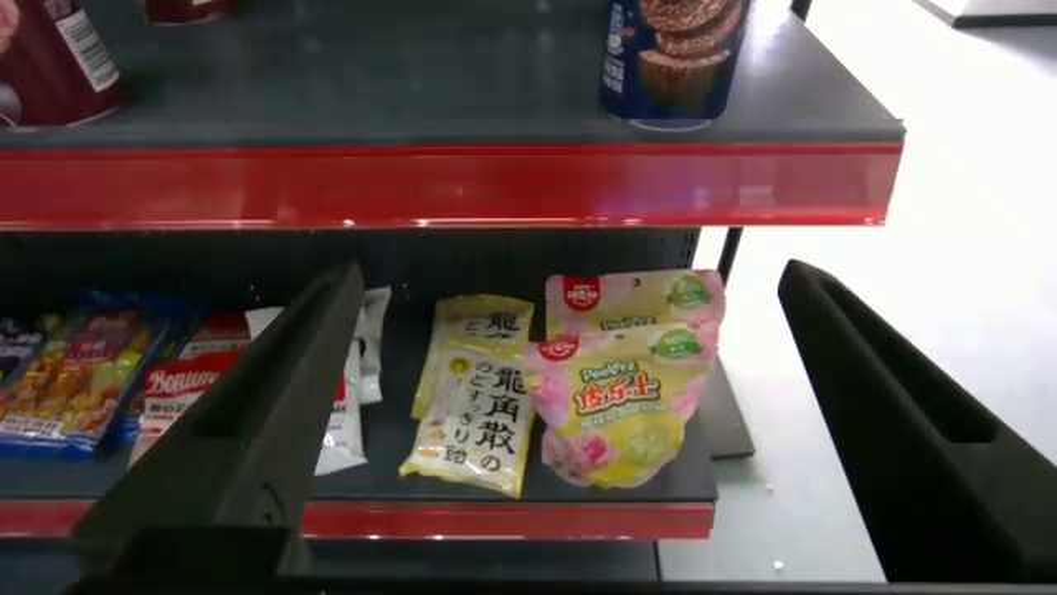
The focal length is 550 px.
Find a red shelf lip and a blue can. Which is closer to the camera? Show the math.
Red shelf lip: pixel (677, 184), depth ≈ 26.5 cm
Blue can: pixel (673, 38), depth ≈ 23.5 cm
Compare the depths: 23.5 < 26.5
Closer to the camera: blue can
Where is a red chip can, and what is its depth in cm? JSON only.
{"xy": [60, 85], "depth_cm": 26.7}
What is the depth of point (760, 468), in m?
1.191
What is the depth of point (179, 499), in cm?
6.8
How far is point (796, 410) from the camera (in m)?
1.273
